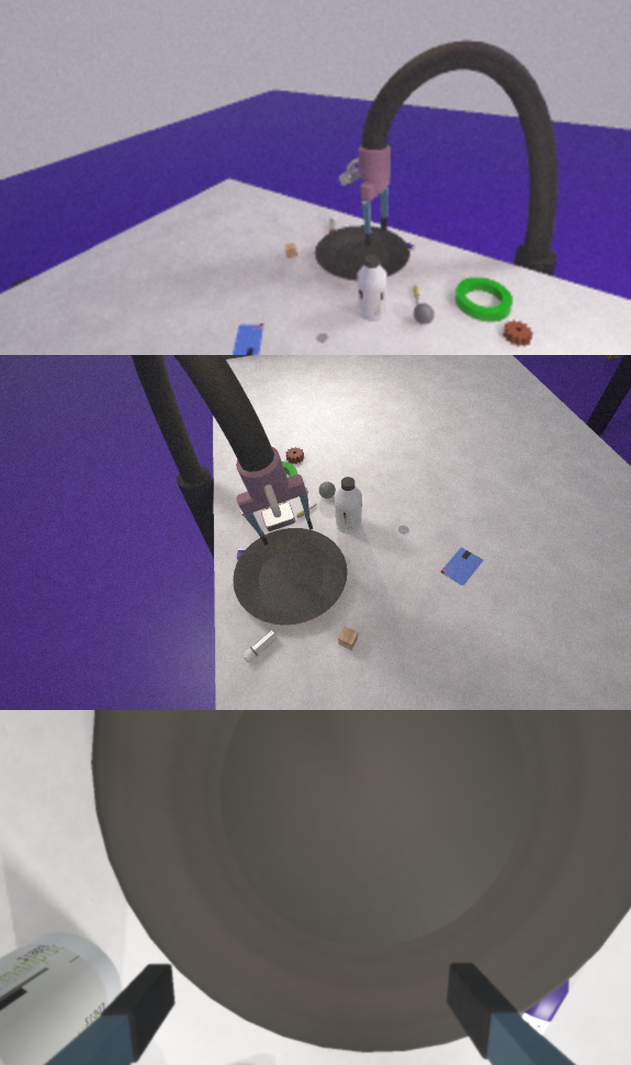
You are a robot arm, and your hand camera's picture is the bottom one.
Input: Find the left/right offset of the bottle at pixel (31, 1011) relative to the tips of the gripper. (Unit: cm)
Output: Approximately 12.2 centimeters to the left.
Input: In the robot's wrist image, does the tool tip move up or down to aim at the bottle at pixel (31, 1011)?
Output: The gripper should go down.
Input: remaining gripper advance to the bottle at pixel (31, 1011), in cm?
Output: Looks like 4.4 centimeters.
